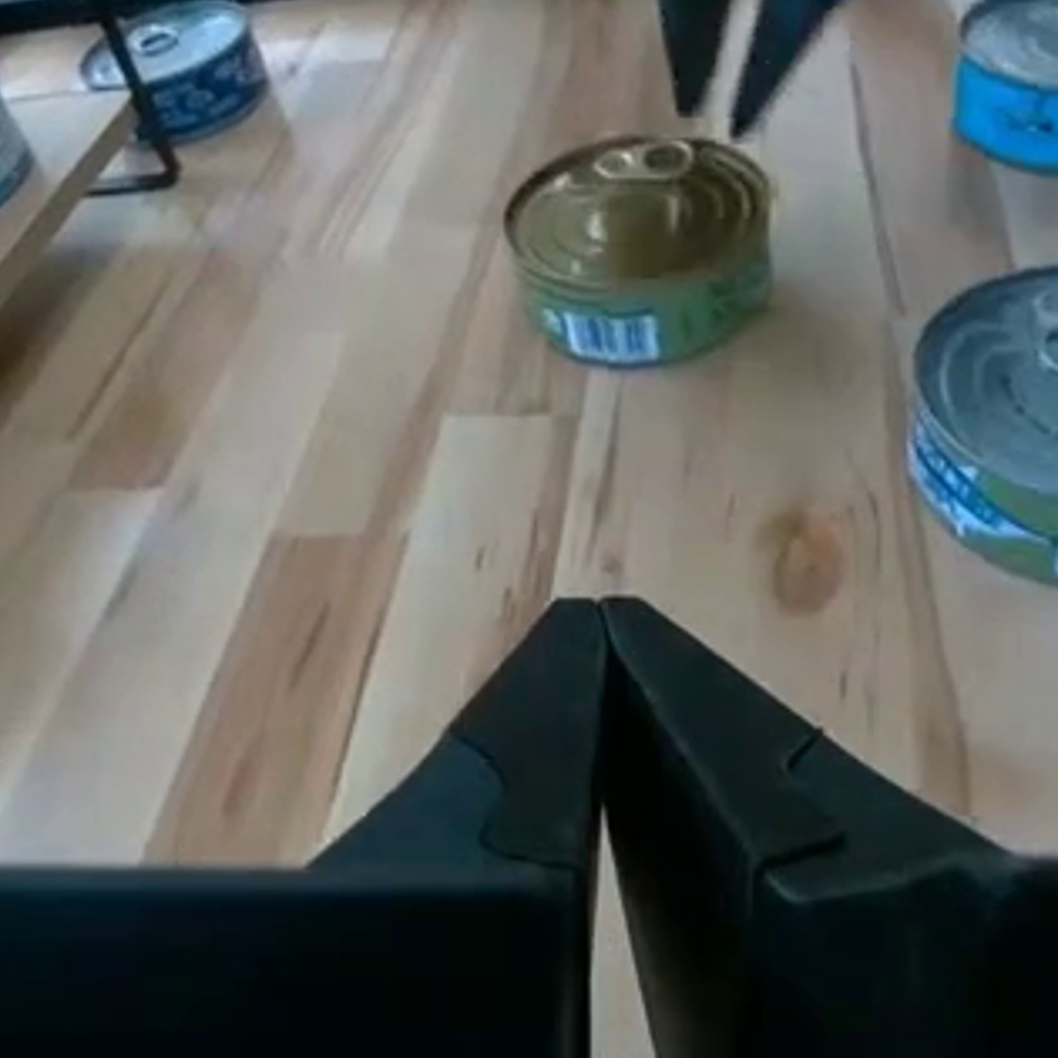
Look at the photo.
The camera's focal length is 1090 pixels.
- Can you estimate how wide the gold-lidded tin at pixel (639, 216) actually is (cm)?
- 7.7 centimetres
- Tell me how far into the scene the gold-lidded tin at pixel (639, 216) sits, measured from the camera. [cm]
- 32.3 centimetres
